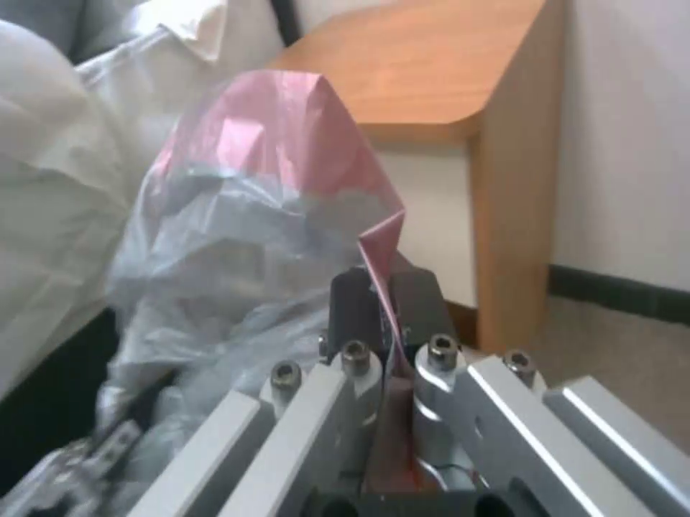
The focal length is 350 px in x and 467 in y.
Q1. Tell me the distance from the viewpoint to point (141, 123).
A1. 49.9 centimetres.

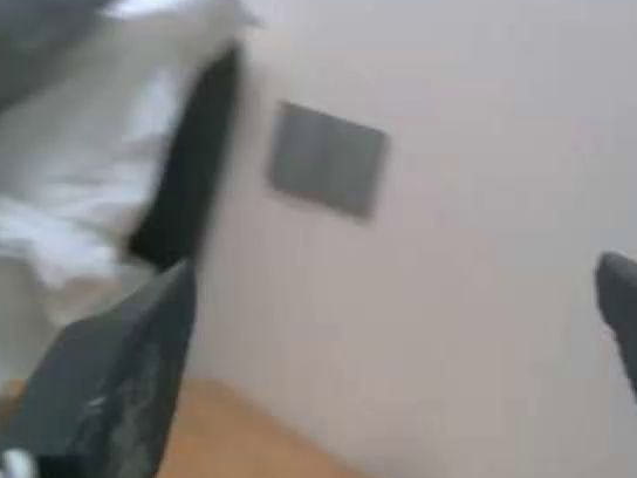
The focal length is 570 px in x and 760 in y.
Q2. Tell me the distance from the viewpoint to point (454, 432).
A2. 68.0 centimetres.

